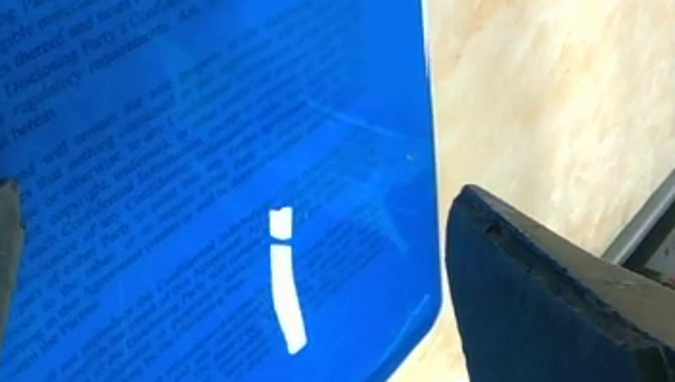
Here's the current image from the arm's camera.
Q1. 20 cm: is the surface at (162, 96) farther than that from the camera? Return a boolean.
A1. false

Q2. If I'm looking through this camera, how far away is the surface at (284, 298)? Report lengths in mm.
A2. approx. 237 mm

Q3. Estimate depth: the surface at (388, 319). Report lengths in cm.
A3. approx. 29.1 cm

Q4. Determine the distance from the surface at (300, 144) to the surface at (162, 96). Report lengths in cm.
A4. approx. 5.3 cm

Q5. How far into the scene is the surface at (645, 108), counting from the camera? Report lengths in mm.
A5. approx. 446 mm

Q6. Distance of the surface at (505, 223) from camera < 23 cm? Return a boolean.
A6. true

